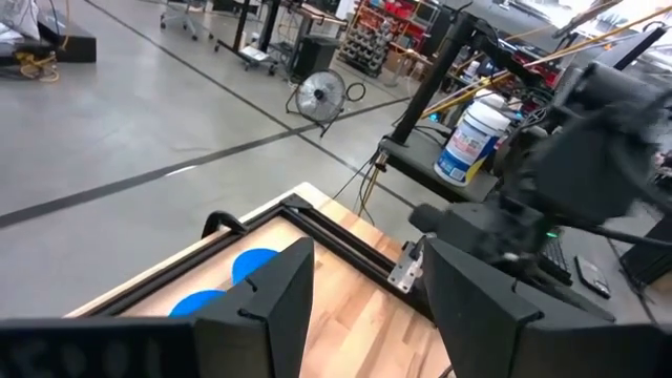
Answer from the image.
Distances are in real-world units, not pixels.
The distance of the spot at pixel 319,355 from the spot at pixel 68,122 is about 2487 mm.
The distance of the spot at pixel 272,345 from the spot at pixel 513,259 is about 288 mm.
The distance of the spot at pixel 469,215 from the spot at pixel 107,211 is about 1935 mm.
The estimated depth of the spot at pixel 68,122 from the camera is 2186 mm.
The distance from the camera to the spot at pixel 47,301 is 1286 mm.
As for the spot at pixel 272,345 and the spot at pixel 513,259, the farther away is the spot at pixel 513,259.
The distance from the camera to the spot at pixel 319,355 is 542 mm.
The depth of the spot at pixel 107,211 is 1736 mm.
